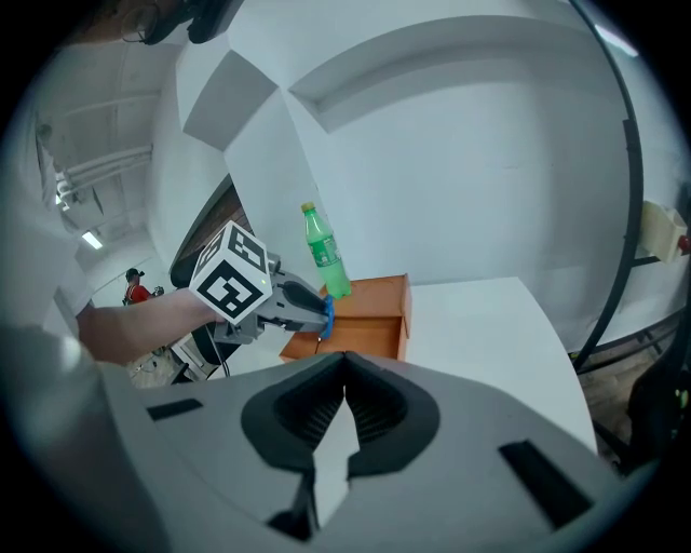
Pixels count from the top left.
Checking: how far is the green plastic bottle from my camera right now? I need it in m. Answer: 0.346 m
